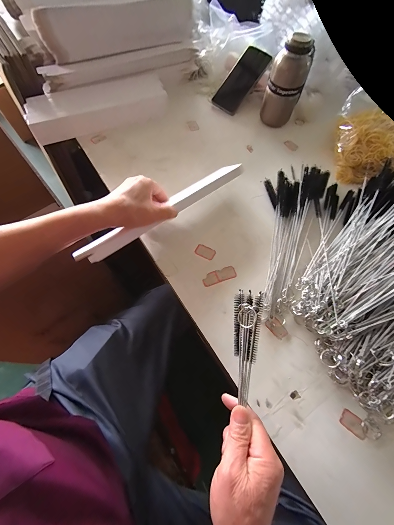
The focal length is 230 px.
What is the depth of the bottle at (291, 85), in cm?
52.9
